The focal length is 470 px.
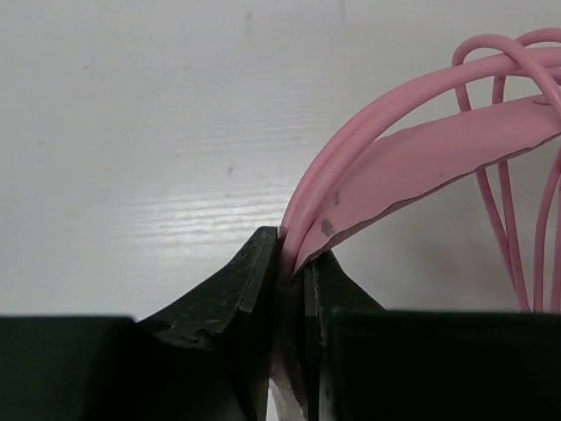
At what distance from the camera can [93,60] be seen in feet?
1.105

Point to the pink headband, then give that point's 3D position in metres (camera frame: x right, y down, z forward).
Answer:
(430, 157), at (0.041, -0.014, 0.126)

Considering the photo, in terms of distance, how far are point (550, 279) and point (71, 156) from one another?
0.328 metres

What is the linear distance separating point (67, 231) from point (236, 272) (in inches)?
10.67

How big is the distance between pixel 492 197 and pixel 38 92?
0.321 metres

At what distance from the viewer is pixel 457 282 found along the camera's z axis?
288mm

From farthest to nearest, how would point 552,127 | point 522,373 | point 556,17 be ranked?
point 556,17 → point 552,127 → point 522,373

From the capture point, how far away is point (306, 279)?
113 mm

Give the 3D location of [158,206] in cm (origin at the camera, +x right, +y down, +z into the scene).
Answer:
(-8.2, -0.3, 32.4)

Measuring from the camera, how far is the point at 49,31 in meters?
0.344

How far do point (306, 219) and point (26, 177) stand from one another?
0.287 m

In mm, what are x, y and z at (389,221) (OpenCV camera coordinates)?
(70, 7, 297)

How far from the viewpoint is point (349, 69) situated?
30.5 cm

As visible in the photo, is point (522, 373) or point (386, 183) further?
point (386, 183)

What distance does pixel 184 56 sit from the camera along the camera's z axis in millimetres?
325

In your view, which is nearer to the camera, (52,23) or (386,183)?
(386,183)

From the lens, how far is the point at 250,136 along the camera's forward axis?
315 millimetres

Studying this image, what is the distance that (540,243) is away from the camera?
0.918 ft
